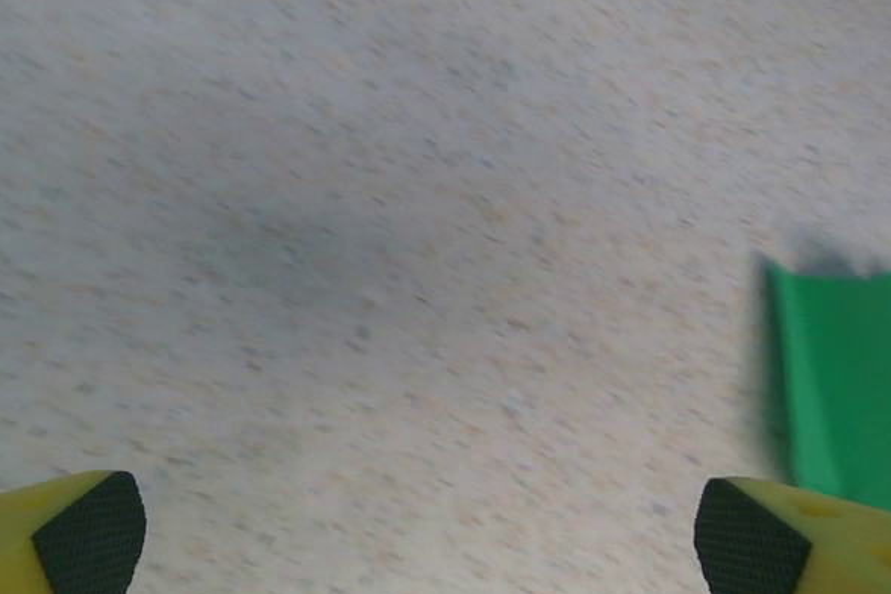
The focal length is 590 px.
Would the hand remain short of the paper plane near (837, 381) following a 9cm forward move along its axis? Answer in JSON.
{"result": true}
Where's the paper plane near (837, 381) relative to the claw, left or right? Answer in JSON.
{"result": "right"}
